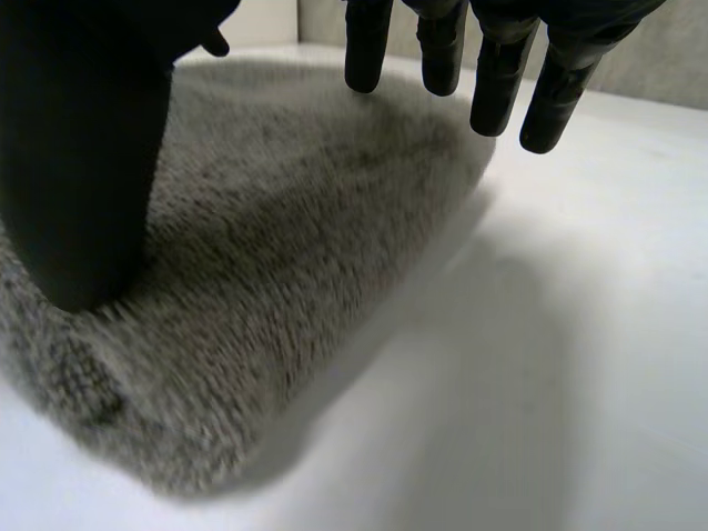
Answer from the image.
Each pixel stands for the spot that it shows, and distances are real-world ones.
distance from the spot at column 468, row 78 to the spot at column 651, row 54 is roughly 21 cm
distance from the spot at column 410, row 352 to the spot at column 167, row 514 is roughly 8 cm
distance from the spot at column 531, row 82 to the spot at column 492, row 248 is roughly 49 cm
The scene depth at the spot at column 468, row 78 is 60 cm.
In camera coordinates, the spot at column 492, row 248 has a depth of 20 cm.
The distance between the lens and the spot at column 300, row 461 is 11 cm.
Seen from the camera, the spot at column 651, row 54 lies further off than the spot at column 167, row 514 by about 41 cm.
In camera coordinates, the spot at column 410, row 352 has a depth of 14 cm.
